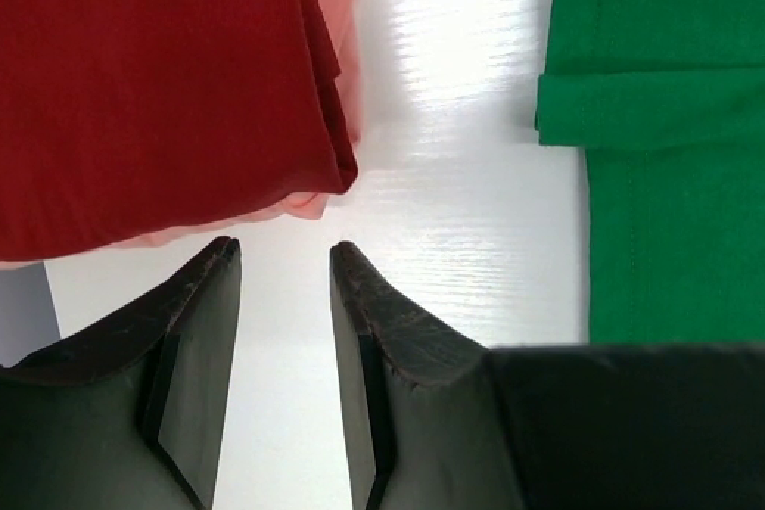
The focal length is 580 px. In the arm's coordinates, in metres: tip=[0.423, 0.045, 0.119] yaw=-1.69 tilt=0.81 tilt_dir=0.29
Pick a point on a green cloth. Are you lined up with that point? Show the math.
Green cloth: pixel (655, 84)
Going straight down, the gripper lands at: (383, 185)
Offset right in the image ≈ 0.096 m
Offset up in the image ≈ 0.041 m
Image right, in the arm's axes = (cos(yaw), sin(yaw)) = (cos(-1.69), sin(-1.69)) = (-0.119, -0.993)
Image up, in the arm's axes = (-sin(yaw), cos(yaw)) = (0.993, -0.119)
Move = offset right · image right + offset up · image up = 0.096 · (-0.119, -0.993) + 0.041 · (0.993, -0.119) = (0.029, -0.100) m
Goal = tip + move = (0.423, 0.045) + (0.029, -0.100) = (0.452, -0.055) m
Length of the move = √(0.029² + (-0.100)²) = 0.104 m
Lined up (within 0.02 m)? 0.104 ≥ 0.02, so no
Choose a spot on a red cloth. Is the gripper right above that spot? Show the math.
Red cloth: pixel (98, 67)
Going straight down, the gripper lands at: (383, 185)
Offset right in the image ≈ -0.087 m
Offset up in the image ≈ 0.049 m
Image right, in the arm's axes = (cos(yaw), sin(yaw)) = (cos(-1.69), sin(-1.69)) = (-0.119, -0.993)
Image up, in the arm's axes = (-sin(yaw), cos(yaw)) = (0.993, -0.119)
Move = offset right · image right + offset up · image up = -0.087 · (-0.119, -0.993) + 0.049 · (0.993, -0.119) = (0.059, 0.081) m
Goal = tip + move = (0.423, 0.045) + (0.059, 0.081) = (0.482, 0.126) m
Length of the move = √(0.059² + 0.081²) = 0.100 m
Lined up (within 0.02 m)? 0.100 ≥ 0.02, so no
